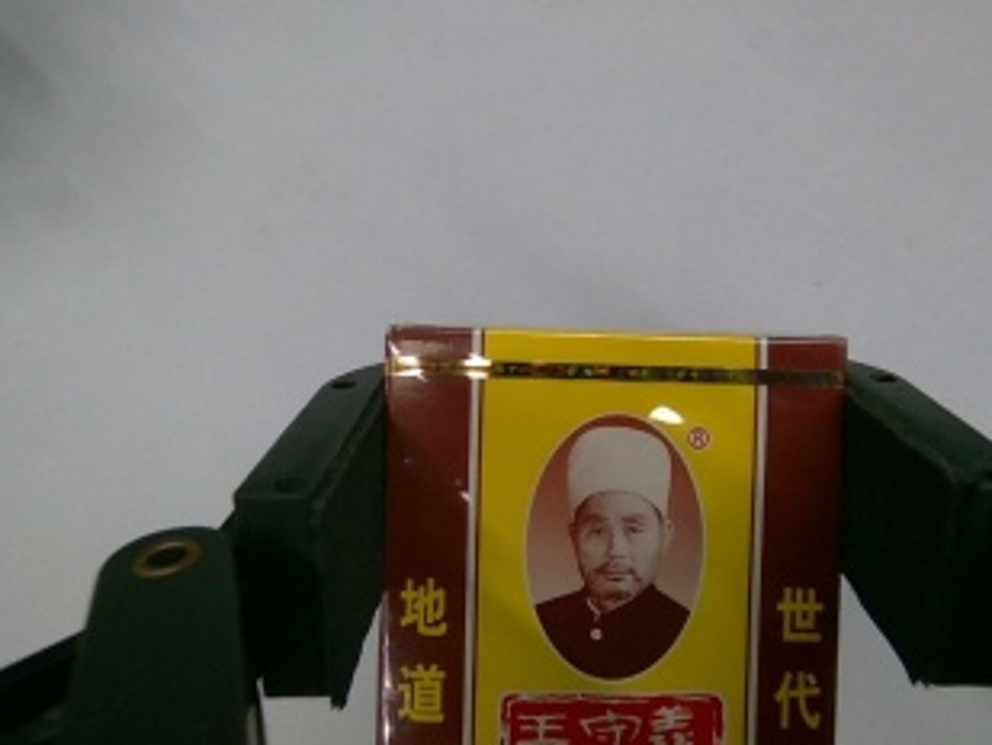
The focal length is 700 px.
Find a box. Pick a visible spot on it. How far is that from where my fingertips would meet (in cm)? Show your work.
Where the fingertips would meet: pixel (603, 399), depth ~ 11.2 cm
Box: pixel (617, 460), depth ~ 7.7 cm
Forward = object depth - fingertip depth = 7.7 - 11.2 = -3.5 cm
Right of the fingertips ~ -0.1 cm
Down from the fingertips ~ 0.5 cm
Distance = sqrt(forward**2 + right**2 + down**2) = sqrt((-3.5)**2 + (-0.1)**2 + 0.5**2) = 3.5 cm
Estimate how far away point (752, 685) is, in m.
0.08
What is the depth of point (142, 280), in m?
0.21
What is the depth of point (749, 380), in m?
0.08
